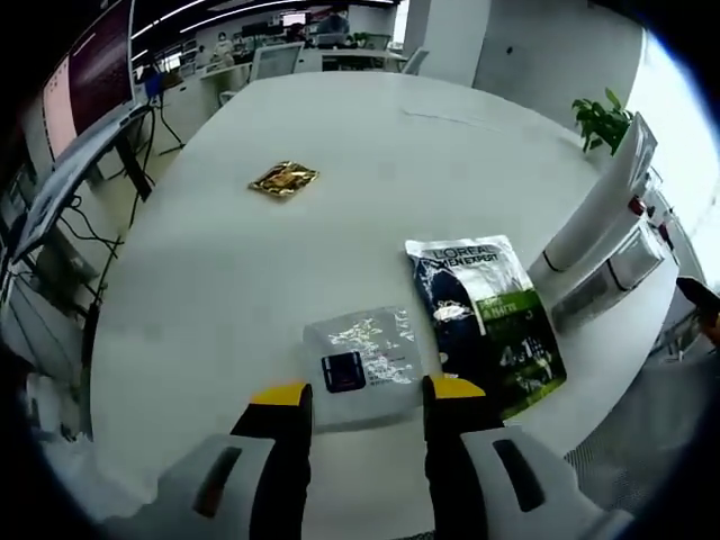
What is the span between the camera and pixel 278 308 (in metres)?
0.163

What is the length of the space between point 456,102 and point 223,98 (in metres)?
1.669

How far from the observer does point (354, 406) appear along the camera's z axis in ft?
0.362

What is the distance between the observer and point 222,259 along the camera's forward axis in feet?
0.603

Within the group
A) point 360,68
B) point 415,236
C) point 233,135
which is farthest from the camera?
point 360,68

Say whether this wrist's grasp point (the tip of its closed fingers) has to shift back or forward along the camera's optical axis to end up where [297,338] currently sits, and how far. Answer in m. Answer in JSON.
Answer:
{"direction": "forward", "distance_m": 0.029}

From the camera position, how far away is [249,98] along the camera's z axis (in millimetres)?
482

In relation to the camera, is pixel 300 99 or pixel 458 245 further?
pixel 300 99

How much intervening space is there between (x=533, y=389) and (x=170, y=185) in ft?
1.601

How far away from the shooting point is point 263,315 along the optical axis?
0.159 meters

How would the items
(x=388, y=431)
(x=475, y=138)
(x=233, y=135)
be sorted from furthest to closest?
(x=475, y=138), (x=233, y=135), (x=388, y=431)

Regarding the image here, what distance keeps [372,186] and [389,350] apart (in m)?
0.183

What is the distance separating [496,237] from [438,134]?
247 millimetres

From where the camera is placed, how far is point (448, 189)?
25.7 centimetres

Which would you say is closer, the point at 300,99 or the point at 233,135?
the point at 233,135

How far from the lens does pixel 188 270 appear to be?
175mm

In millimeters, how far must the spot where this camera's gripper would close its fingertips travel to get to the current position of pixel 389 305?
57

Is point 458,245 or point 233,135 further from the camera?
point 233,135

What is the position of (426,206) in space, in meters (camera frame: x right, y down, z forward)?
(0.065, -0.065, 0.236)

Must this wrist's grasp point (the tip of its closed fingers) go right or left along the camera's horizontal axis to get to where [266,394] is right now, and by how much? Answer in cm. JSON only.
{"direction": "left", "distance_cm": 4.0}

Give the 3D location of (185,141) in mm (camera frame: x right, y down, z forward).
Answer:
(-1952, -1394, 1747)

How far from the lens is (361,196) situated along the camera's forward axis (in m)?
0.237

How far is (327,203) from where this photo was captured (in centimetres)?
22.8

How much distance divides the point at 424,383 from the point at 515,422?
103 millimetres

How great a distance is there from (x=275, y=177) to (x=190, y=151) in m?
0.245

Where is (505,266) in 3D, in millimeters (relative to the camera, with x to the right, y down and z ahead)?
(131, -3, 193)

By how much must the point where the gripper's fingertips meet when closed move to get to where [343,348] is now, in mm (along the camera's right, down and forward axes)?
(-9, -7, 2)
